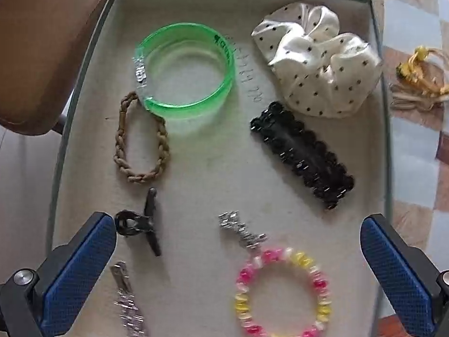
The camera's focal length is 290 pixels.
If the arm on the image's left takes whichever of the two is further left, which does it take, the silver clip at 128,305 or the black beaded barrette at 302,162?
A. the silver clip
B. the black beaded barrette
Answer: A
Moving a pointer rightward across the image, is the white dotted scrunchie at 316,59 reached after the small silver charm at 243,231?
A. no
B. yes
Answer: B
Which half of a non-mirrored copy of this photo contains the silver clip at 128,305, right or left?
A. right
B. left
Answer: B
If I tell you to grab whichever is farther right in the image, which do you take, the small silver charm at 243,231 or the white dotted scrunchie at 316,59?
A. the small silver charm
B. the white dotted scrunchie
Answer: B
